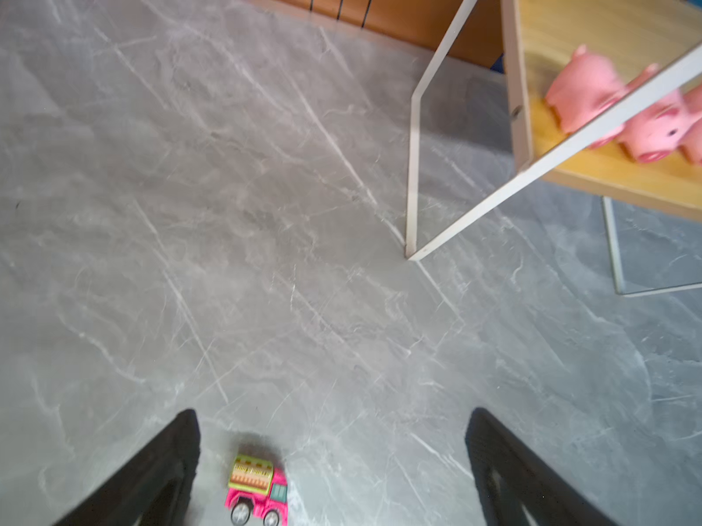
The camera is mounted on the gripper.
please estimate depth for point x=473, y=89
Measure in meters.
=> Estimated at 0.408m.
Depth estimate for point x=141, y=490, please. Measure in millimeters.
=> Roughly 63mm.
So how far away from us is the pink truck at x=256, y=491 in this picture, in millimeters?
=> 210mm or so.
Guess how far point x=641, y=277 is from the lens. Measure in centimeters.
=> Maybe 40.3cm.
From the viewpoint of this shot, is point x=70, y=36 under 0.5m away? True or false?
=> true
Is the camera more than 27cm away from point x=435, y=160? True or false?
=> true
